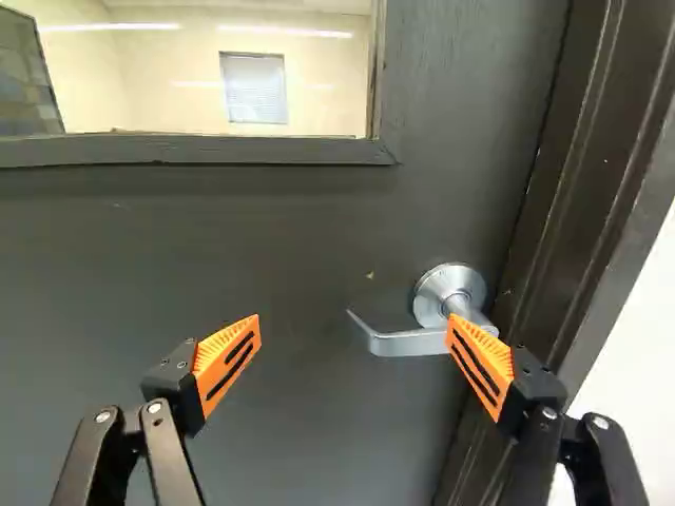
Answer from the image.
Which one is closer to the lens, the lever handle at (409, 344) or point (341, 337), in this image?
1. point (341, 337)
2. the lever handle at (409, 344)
2. the lever handle at (409, 344)
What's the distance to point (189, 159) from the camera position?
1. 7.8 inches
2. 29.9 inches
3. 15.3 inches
1. 7.8 inches
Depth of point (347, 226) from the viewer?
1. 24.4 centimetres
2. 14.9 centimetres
1. 24.4 centimetres
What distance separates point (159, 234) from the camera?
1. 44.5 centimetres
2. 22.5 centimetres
2. 22.5 centimetres
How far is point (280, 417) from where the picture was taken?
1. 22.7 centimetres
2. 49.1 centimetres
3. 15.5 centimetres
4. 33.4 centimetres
4. 33.4 centimetres
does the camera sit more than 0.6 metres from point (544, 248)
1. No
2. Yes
1. No
